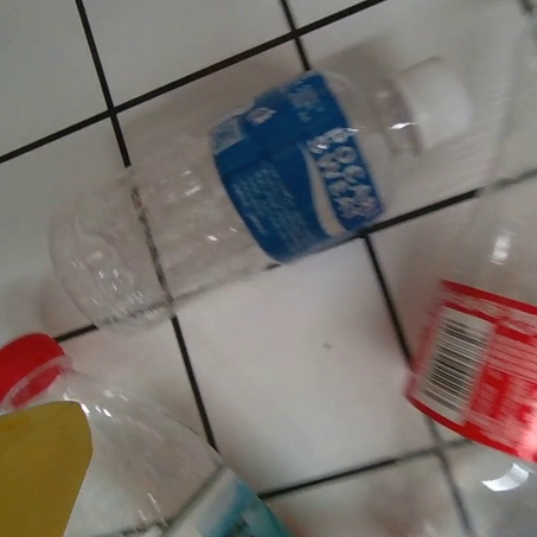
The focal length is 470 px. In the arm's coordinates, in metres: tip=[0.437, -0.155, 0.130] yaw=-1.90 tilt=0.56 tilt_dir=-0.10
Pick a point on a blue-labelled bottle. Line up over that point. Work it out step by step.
Blue-labelled bottle: at (291, 170)
Spot straight below the gripper: (354, 353)
Gap right in the image ≈ -0.017 m
Gap up in the image ≈ 0.067 m
Image right, in the arm's axes = (cos(yaw), sin(yaw)) = (cos(-1.90), sin(-1.90)) = (-0.323, -0.946)
Image up, in the arm's axes = (-sin(yaw), cos(yaw)) = (0.946, -0.323)
Move = gap right × image right + gap up × image up = -0.017 × (-0.323, -0.946) + 0.067 × (0.946, -0.323) = (0.069, -0.006) m
Goal = tip + move = (0.437, -0.155) + (0.069, -0.006) = (0.506, -0.161) m
Length of the move = √(0.069² + (-0.006)²) = 0.069 m
Lined up already (within 0.02 m)? 0.069 ≥ 0.02, so no
